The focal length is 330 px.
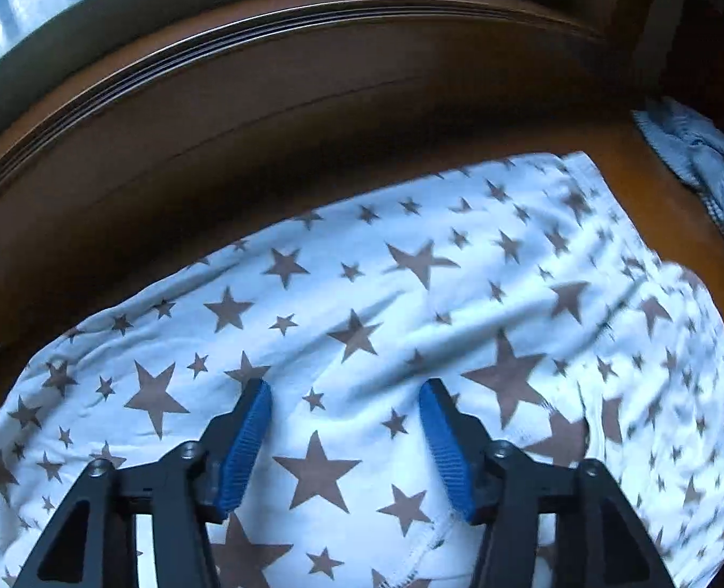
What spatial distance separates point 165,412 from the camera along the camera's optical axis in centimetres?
13.8

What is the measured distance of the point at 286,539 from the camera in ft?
0.37

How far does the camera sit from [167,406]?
139 mm

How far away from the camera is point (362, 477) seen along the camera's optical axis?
13.0 cm

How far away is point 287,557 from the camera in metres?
0.11

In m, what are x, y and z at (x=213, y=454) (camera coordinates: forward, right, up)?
(0.081, -0.043, -0.047)

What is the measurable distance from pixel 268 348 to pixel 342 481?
0.233ft

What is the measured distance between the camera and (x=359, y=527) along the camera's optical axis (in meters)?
0.12

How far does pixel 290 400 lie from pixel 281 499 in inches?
1.86

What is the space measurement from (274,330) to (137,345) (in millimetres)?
83

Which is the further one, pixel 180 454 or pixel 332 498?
pixel 332 498

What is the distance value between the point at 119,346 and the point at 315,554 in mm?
151

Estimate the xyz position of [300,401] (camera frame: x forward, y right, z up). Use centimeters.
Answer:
(14.4, -2.8, -4.9)

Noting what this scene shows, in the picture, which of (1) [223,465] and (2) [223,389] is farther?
(2) [223,389]

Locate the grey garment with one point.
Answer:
[702,172]

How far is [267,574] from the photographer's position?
102 millimetres

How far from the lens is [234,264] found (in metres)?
0.17

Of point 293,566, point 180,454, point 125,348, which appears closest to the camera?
point 180,454
